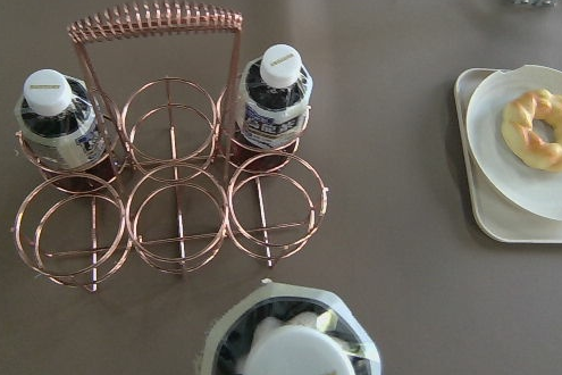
How wide is the bottle at (x=56, y=113) from the gripper's point of view?
5.7 cm
When you look at this picture and think about how far things are from the camera, which would you say is nearer, the tray or the bottle at (x=56, y=113)?
The bottle
Calculate the distance from the tray at (x=502, y=221) to the bottle at (x=56, y=113).
47.9 cm
